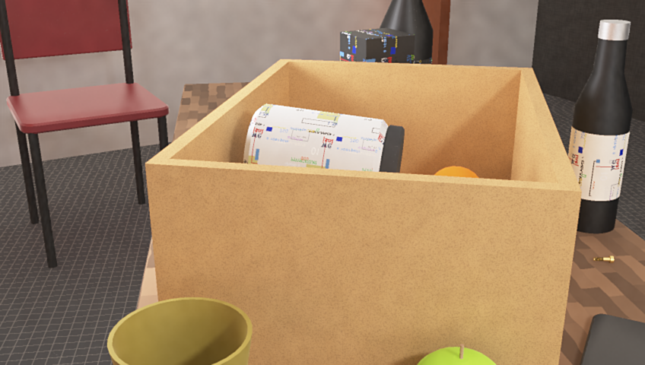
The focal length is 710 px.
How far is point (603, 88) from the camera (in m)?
0.757
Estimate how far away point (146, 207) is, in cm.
264.9
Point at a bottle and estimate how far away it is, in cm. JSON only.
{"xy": [602, 131], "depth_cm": 76.3}
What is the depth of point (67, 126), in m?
2.083
